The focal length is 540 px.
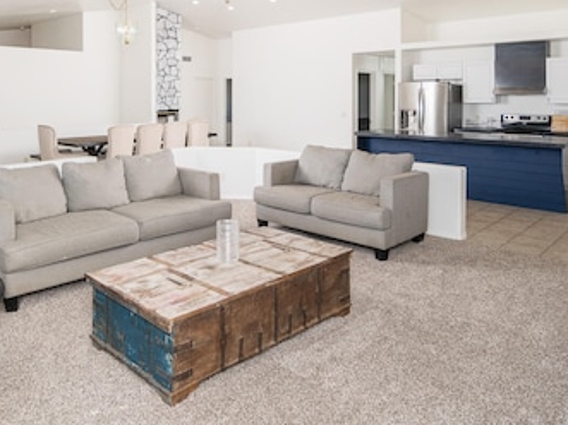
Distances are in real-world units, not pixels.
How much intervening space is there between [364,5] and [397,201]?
4940mm

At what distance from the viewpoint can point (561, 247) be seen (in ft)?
16.9

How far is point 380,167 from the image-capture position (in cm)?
500

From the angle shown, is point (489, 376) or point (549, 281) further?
point (549, 281)

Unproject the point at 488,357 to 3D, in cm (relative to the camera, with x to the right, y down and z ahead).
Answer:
(98, 70, 295)

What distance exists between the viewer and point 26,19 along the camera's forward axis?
8.19 metres

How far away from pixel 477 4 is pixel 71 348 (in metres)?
7.55

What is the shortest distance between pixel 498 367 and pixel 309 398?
990 mm

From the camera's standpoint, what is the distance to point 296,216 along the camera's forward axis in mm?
5030

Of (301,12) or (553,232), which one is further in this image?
(301,12)

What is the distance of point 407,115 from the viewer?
852 cm

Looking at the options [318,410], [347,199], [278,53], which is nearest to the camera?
[318,410]

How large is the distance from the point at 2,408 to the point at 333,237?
10.3ft

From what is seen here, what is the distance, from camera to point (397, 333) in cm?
317

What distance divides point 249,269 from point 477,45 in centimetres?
670

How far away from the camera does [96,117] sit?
8.57 metres

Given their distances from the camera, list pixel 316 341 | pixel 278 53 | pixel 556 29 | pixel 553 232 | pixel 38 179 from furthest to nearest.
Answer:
pixel 278 53
pixel 556 29
pixel 553 232
pixel 38 179
pixel 316 341

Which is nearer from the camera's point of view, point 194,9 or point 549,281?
point 549,281

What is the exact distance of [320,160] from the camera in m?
5.39

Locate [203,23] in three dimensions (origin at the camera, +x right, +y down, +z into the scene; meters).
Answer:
(-1.56, -3.66, 9.90)

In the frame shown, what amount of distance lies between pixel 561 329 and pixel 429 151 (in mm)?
4406

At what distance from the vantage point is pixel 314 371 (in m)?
2.69

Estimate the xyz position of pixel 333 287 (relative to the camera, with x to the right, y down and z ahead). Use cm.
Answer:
(27, 42, 326)
